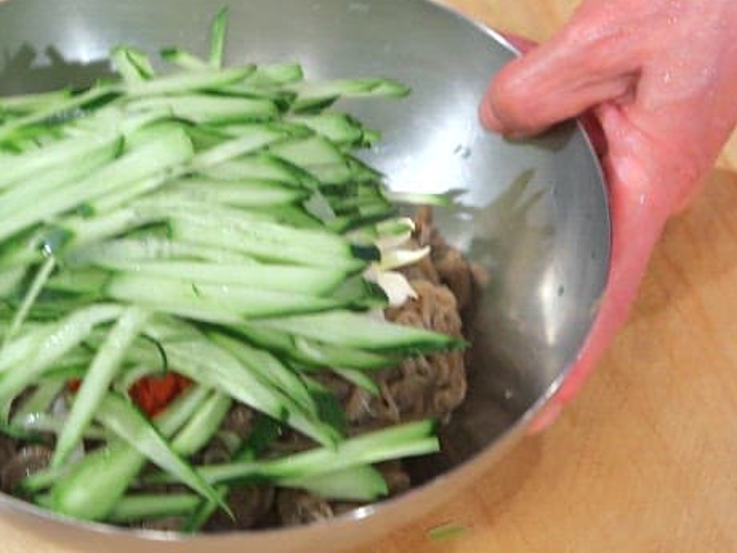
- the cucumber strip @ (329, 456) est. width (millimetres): 7
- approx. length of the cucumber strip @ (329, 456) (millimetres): 87
